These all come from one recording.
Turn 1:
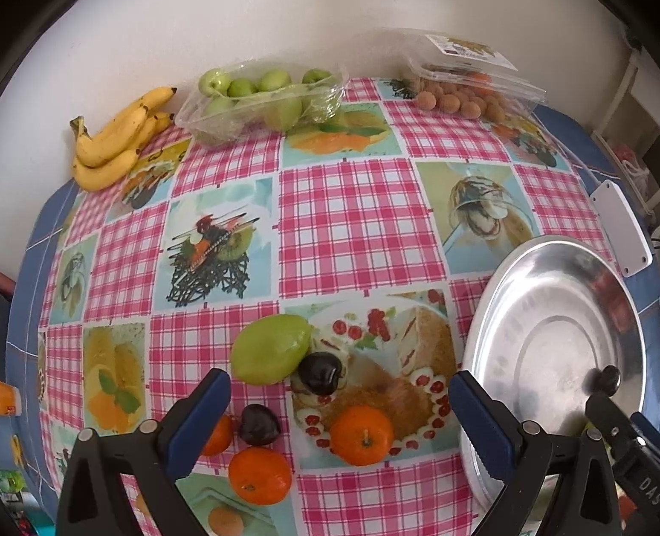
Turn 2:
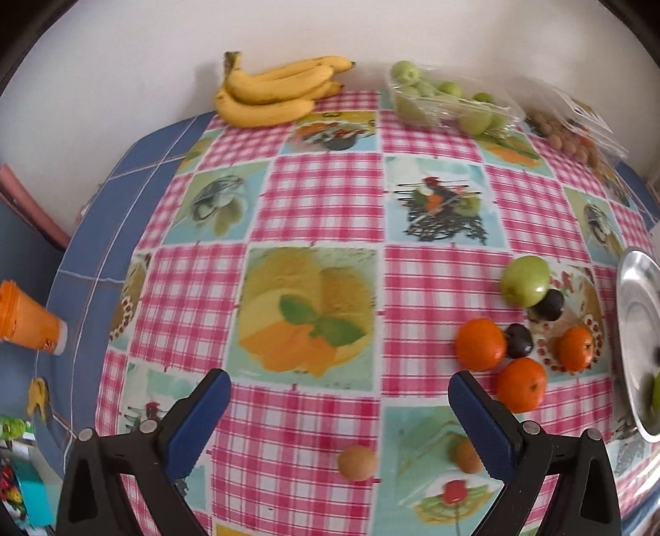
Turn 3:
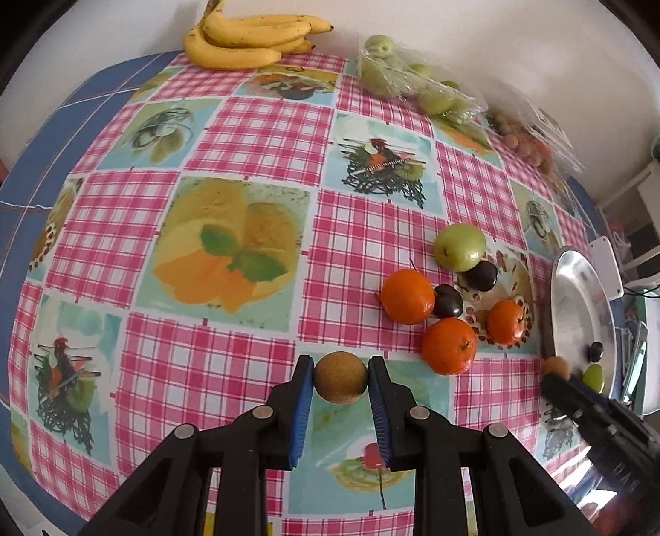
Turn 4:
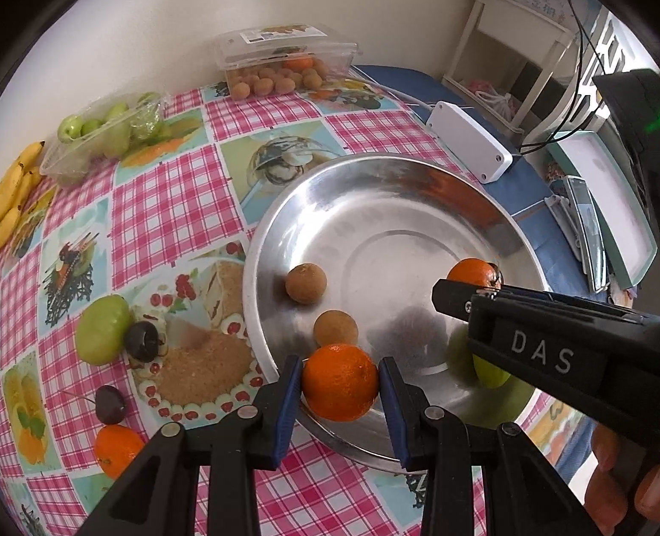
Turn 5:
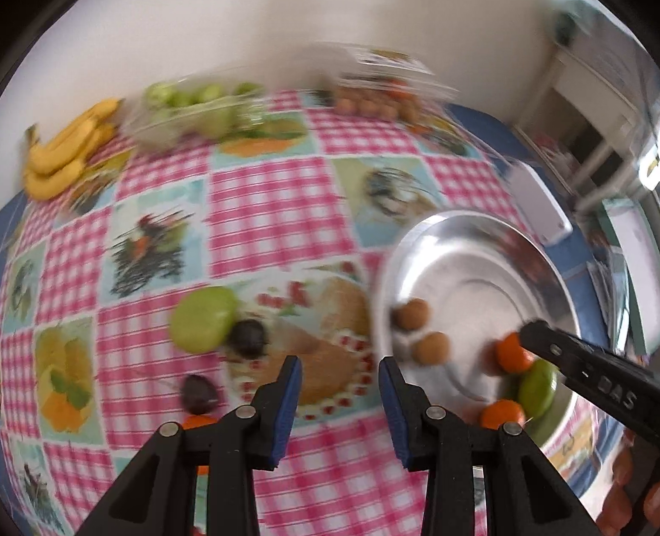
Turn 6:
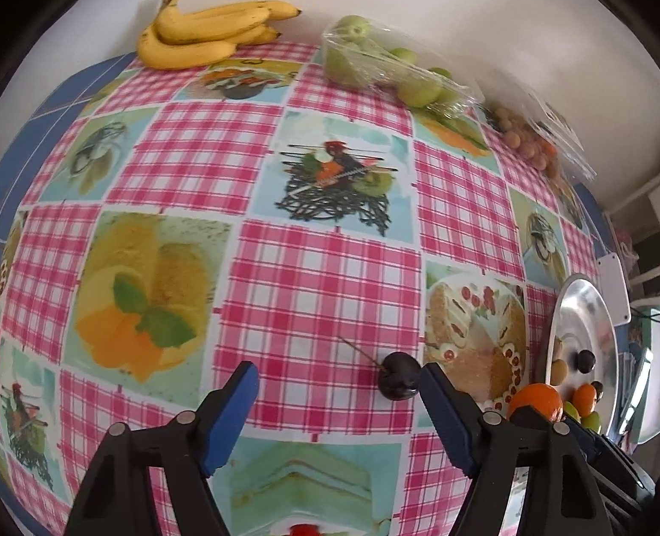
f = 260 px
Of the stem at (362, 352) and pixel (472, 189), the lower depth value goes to the stem at (362, 352).
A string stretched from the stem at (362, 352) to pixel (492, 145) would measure 32.7 cm.
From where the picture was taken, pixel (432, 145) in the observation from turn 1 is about 23.6 cm away.
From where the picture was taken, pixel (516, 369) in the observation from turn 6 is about 16.9 cm away.
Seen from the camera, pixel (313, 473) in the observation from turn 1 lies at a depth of 13.5 cm.
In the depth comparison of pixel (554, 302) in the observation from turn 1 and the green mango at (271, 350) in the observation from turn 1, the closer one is the green mango at (271, 350) in the observation from turn 1.
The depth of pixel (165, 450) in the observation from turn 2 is 5.1 cm.
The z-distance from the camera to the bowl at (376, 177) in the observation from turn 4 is 21.2 cm.
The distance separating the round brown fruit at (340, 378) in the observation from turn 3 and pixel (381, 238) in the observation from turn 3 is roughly 13.0 cm.
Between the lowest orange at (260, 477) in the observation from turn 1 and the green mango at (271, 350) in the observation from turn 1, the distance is 7.8 cm.
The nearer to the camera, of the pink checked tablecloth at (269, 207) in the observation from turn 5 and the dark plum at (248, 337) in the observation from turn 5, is the dark plum.
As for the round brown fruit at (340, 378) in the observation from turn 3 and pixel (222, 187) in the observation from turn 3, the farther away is pixel (222, 187) in the observation from turn 3.
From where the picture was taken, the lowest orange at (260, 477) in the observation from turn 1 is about 11.0 cm away.
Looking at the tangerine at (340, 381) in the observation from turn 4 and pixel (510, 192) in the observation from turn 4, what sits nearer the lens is the tangerine at (340, 381) in the observation from turn 4.
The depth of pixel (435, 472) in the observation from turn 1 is 12.6 cm.
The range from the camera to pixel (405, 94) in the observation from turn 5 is 32.9 cm.
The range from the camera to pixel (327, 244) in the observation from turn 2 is 23.0 cm.
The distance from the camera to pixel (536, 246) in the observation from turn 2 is 20.4 cm.
